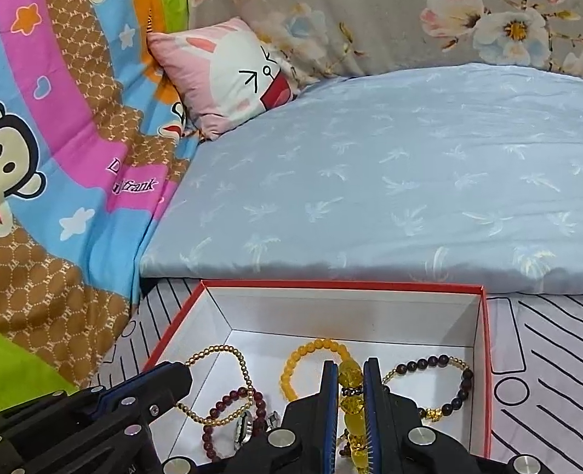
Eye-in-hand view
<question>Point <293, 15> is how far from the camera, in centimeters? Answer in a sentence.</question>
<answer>In camera coordinates, point <293, 15> has a depth of 85.5 centimeters.</answer>
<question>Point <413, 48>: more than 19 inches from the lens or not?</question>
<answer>yes</answer>
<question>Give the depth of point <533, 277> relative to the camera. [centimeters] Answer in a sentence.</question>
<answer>The range from the camera to point <533, 277> is 22.3 centimeters.</answer>
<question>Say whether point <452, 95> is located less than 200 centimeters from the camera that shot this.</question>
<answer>yes</answer>
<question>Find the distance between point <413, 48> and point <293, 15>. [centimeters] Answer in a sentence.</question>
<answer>Measured in 3D, the distance from point <413, 48> to point <293, 15> is 35.7 centimeters.</answer>
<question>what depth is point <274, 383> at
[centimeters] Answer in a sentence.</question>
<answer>From the lens, point <274, 383> is about 25.2 centimeters away.</answer>
